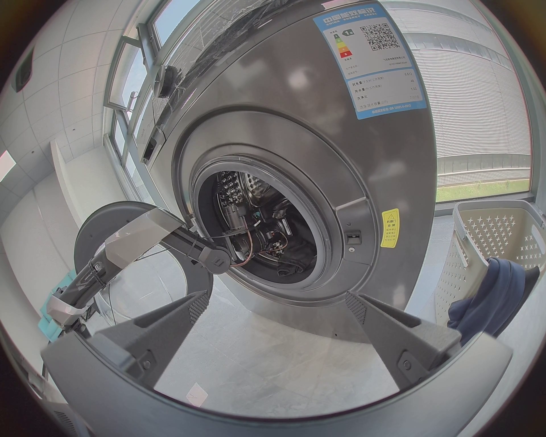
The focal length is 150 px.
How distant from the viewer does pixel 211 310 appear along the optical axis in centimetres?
72.2

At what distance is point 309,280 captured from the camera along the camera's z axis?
27.5 cm

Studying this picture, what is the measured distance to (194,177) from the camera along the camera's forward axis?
267 millimetres

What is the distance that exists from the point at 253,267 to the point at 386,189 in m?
0.368

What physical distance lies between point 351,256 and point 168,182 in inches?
17.05

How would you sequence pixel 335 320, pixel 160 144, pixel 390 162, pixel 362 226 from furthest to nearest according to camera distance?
pixel 335 320 → pixel 160 144 → pixel 362 226 → pixel 390 162

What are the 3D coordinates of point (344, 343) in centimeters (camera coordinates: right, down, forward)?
(24.5, 42.9, 37.9)

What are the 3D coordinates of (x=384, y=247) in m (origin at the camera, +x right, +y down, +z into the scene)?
(0.141, 0.037, 0.157)

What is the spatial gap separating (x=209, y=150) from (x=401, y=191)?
267 mm

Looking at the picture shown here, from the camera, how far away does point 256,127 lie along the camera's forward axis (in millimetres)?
159

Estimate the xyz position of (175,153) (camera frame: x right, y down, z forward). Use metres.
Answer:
(-0.198, -0.131, 0.251)

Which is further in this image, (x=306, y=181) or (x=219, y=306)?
(x=219, y=306)

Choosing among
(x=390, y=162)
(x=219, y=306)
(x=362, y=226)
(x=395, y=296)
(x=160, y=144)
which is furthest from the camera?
(x=219, y=306)

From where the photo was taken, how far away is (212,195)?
348 millimetres

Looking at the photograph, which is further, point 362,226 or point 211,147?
point 211,147

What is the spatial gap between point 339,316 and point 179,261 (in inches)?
17.39

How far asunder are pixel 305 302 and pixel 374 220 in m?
0.276

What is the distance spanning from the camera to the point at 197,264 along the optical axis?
38.6 cm

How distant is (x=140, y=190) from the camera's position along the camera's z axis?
2.508m

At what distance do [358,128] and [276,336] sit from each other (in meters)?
0.680

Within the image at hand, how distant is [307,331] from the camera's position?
0.461 metres

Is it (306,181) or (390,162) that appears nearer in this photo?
(390,162)

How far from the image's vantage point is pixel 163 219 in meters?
0.235
